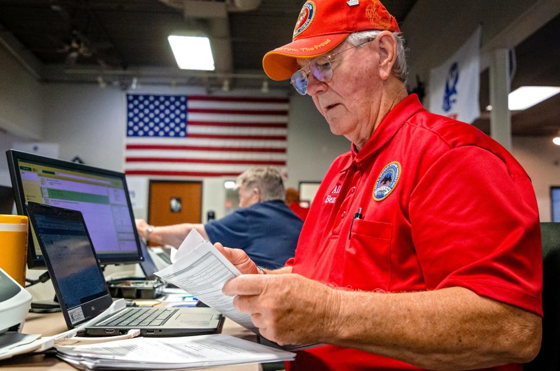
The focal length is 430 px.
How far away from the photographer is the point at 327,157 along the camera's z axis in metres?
8.45

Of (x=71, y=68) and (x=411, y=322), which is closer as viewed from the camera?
(x=411, y=322)

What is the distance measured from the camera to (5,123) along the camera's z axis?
705 cm

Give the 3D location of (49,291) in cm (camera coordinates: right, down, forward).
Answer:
(-84, 39, 156)

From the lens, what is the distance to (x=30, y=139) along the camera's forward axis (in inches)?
322

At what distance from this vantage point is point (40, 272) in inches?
64.4

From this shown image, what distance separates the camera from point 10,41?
7260mm

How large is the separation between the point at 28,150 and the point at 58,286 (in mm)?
8070

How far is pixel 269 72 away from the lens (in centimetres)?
136

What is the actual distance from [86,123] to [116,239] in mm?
7657

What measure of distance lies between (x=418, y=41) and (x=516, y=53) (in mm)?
1360

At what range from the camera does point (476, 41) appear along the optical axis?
3.87 meters

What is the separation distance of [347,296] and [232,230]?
2.04m

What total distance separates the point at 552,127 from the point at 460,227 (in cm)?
949

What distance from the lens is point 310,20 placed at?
1.16m

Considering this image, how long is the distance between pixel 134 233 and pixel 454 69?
374 cm

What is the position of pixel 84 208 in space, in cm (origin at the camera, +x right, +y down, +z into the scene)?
(-67, 8, 146)

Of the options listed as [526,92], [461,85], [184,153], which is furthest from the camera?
[184,153]

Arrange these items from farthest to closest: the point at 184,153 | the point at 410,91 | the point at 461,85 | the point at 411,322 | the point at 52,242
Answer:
the point at 184,153 → the point at 410,91 → the point at 461,85 → the point at 52,242 → the point at 411,322

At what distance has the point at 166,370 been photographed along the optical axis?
661 millimetres

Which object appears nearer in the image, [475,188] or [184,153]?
[475,188]

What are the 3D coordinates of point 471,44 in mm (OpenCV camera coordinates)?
(1767, -1301, 3966)

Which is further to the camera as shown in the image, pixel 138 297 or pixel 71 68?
pixel 71 68
